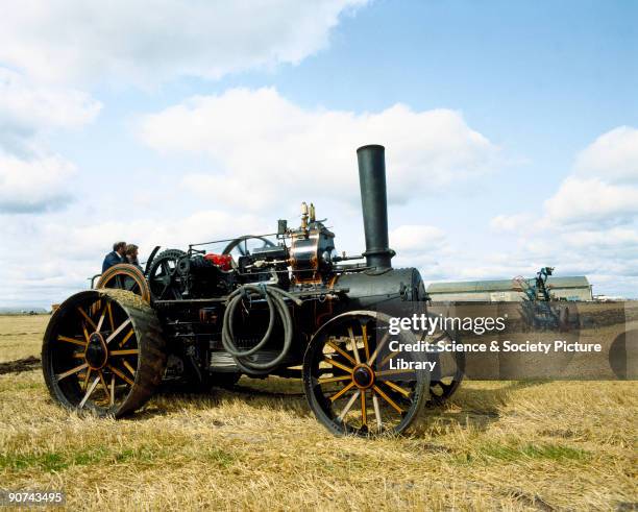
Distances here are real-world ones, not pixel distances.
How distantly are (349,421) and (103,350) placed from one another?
3.20 m

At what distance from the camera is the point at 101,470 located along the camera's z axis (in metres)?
3.86

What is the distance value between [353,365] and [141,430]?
7.50 feet

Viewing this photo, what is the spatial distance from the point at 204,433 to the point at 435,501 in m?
2.61

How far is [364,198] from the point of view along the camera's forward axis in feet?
19.7

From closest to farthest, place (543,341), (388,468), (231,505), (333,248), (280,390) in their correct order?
(231,505)
(388,468)
(333,248)
(280,390)
(543,341)

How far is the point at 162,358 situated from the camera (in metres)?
6.13

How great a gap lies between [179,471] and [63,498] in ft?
2.63

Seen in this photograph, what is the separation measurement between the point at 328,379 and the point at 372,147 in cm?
276

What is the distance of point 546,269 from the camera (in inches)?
727

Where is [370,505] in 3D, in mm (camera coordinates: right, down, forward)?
(325, 1567, 3123)

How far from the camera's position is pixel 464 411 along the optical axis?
6.00 meters

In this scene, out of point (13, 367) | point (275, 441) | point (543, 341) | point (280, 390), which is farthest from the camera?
point (543, 341)

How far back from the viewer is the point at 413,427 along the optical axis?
4688 millimetres

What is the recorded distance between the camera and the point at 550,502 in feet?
10.6

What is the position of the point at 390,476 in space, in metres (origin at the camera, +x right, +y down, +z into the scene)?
(0.53, 1.64, 3.70)

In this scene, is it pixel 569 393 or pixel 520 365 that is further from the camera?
pixel 520 365

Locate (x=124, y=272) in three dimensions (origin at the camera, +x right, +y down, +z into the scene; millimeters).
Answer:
(-2691, 231, 6871)

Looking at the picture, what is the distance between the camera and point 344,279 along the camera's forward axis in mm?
5895

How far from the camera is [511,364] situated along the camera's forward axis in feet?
36.5

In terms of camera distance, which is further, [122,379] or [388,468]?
[122,379]

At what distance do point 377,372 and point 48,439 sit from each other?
319cm

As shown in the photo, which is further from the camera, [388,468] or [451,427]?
[451,427]
